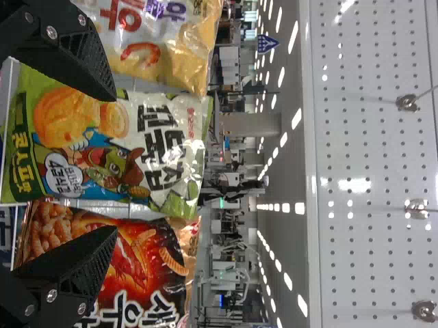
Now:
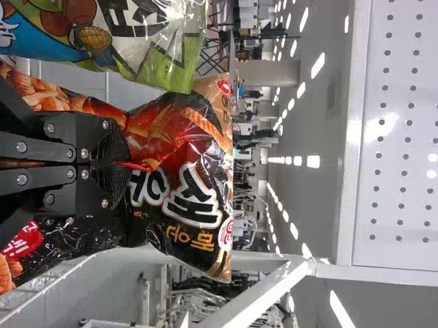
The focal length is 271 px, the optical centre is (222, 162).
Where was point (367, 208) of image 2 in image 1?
[328, 294]
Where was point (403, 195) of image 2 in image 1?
[353, 281]
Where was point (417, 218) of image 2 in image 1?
[366, 299]
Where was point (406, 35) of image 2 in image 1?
[342, 167]
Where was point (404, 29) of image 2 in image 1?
[340, 163]
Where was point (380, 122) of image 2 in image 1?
[331, 228]
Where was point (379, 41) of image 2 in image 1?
[324, 171]
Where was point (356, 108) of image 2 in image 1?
[313, 219]
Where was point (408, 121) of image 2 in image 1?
[351, 227]
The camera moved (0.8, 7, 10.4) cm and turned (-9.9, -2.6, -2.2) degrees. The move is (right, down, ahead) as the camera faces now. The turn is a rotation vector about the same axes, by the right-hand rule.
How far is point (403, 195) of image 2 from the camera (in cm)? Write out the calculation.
Match in image 1: (353, 281)
Lens distortion: small
Without the rotation = (353, 281) rotated by (9.9, 2.6, 2.2) degrees = (356, 235)
Parallax in x = 356 − 403 = -47 px
Pixels from centre = 356 − 222 = 134 px
Depth = (focal length × move right − pixels from centre × move ahead) ÷ parallax = (271 × 0.8 − 134 × 10.4) ÷ (-47) = (216.8 − 1393.6) ÷ (-47) = -1176.8 ÷ (-47) = 25.0 cm
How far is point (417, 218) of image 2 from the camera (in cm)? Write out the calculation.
Match in image 1: (366, 299)
Lens distortion: small
Without the rotation = (366, 299) rotated by (9.9, 2.6, 2.2) degrees = (367, 252)
Parallax in x = 367 − 417 = -50 px
Pixels from centre = 367 − 222 = 145 px
Depth = (focal length × move right − pixels from centre × move ahead) ÷ parallax = (271 × 0.8 − 145 × 10.4) ÷ (-50) = (216.8 − 1508) ÷ (-50) = -1291.2 ÷ (-50) = 25.8 cm
